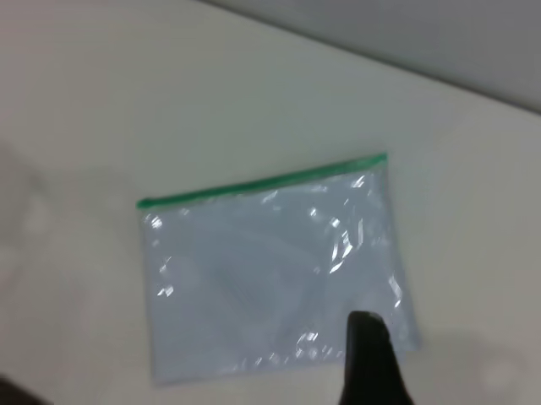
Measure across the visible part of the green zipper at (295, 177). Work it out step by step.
Real size ≈ 31.9 cm
Opposite edges: (137, 207), (386, 160)
Apparent size = √((386 − 137)² + (207 − 160)²) = 253 px
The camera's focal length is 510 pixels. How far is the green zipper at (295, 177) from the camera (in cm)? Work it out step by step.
Distance from the camera = focal length × real size / apparent size = 510 × 31.9 / 253 = 64.3 cm
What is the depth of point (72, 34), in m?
0.74
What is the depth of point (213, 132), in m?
0.67
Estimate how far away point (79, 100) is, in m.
0.71
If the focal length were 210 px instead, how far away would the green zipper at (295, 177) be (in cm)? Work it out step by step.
Distance from the camera = focal length × real size / apparent size = 210 × 31.9 / 253 = 26.5 cm
